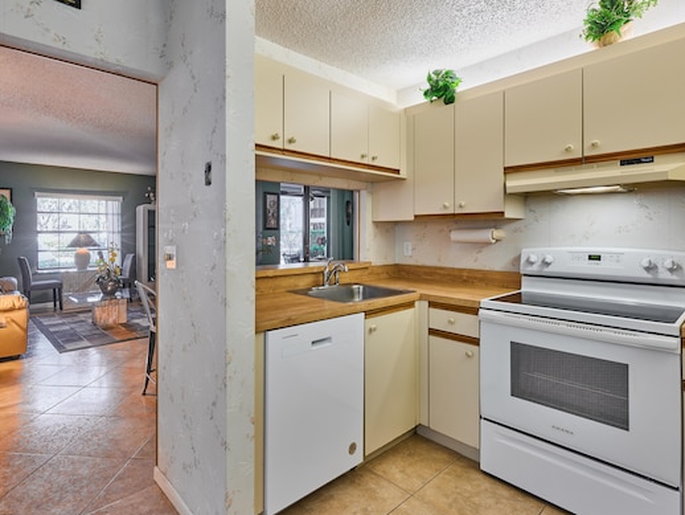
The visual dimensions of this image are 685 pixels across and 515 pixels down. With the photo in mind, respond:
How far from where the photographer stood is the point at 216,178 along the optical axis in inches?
58.9

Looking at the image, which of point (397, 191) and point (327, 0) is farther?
point (397, 191)

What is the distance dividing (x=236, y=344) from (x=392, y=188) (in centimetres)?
188

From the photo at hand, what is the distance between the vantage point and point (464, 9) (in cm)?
210

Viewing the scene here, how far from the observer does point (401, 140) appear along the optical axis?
2.85 metres

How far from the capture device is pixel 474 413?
7.47ft

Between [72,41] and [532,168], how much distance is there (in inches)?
91.6

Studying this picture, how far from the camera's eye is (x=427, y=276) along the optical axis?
311 centimetres

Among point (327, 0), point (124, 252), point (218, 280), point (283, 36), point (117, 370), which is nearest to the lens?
point (218, 280)

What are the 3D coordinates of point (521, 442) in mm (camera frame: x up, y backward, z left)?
(-916, -2069, -890)

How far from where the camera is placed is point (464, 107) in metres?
2.52

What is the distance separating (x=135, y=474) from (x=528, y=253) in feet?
8.48

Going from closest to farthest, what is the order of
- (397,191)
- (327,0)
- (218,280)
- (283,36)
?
1. (218,280)
2. (327,0)
3. (283,36)
4. (397,191)

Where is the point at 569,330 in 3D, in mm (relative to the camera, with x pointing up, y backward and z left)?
(-326, -1873, -1034)

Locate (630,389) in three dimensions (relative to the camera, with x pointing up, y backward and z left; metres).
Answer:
(-0.55, -1.74, -1.20)

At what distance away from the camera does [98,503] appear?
194cm

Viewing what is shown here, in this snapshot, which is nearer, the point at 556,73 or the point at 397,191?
the point at 556,73

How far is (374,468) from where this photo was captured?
2279 millimetres

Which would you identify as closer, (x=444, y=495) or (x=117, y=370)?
(x=444, y=495)

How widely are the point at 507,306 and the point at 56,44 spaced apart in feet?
7.66

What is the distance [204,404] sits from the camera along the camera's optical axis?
165 cm

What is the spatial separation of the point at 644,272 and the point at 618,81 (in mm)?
964

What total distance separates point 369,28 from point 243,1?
3.45 feet
